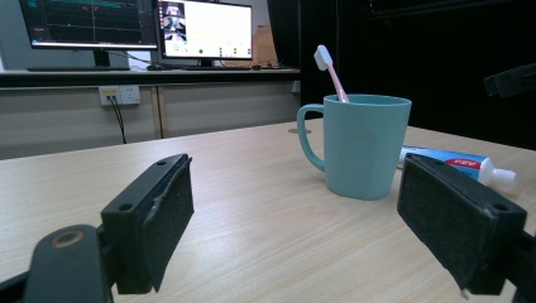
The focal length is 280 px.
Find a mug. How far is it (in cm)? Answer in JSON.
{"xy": [365, 123], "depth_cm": 25.4}
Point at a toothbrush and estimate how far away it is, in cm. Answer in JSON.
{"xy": [322, 58], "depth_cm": 32.9}
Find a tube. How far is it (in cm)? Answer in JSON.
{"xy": [475, 166], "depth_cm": 30.2}
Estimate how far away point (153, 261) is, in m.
0.07
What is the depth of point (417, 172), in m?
0.09
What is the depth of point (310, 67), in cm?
138.6
